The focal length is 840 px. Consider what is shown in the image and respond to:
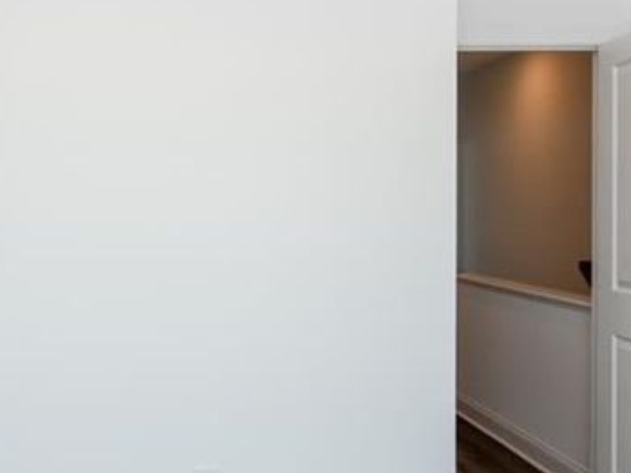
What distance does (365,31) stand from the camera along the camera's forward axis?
2.81 m

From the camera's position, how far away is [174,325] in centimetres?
273

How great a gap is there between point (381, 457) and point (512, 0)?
1.82m

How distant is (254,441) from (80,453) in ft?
1.88

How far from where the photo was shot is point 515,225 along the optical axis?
5621mm

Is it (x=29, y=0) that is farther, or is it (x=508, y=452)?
(x=508, y=452)

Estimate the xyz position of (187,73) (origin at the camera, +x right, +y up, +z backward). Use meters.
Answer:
(-0.42, 0.53, -2.72)

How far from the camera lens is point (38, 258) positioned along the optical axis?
264 centimetres

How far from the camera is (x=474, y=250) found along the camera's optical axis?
637cm

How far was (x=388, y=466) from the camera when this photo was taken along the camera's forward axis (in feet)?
9.39

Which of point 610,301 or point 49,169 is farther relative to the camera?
point 610,301

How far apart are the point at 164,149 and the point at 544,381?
2.60 meters

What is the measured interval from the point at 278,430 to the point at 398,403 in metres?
0.40

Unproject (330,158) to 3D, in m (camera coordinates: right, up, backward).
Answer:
(0.04, 0.26, -2.80)

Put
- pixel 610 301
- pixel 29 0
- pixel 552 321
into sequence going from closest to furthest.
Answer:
pixel 29 0 → pixel 610 301 → pixel 552 321

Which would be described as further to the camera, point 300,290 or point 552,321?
point 552,321

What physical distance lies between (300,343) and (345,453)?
39 cm

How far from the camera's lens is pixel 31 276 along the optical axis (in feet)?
8.64

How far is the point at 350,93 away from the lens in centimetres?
281

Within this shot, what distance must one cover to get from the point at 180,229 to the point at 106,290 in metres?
0.32

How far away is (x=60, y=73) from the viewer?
264cm

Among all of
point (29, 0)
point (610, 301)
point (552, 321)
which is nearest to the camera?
point (29, 0)

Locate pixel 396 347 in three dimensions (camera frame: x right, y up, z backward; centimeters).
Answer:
(25, -36, -285)
